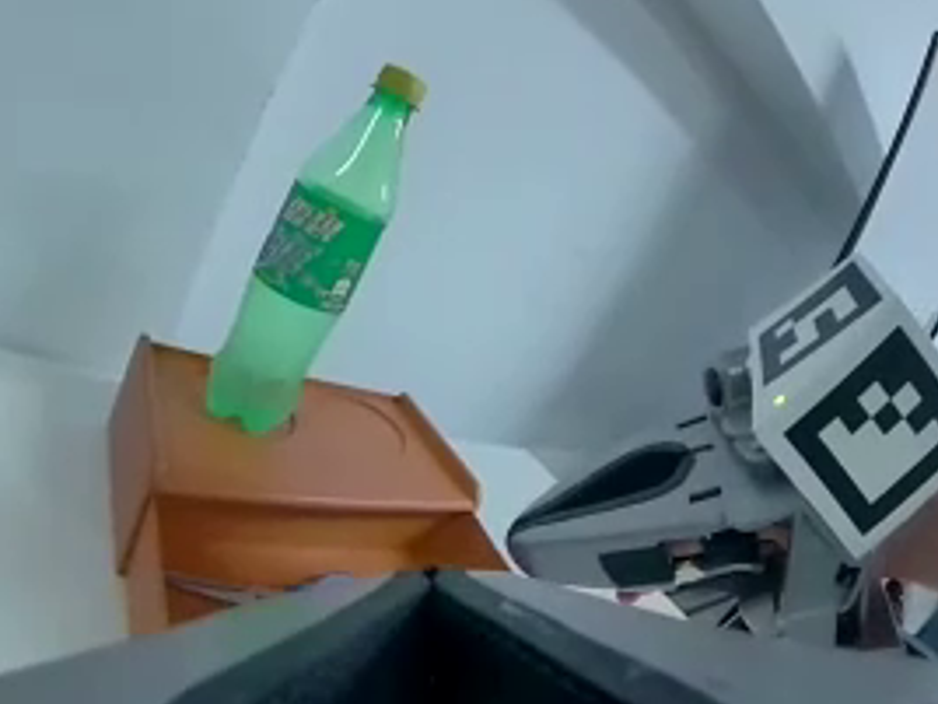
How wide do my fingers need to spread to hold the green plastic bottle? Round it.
About 2 inches.
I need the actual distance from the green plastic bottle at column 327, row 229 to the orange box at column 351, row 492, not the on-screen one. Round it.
About 7 inches, straight-line.
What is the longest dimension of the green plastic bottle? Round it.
I'd guess 9 inches.
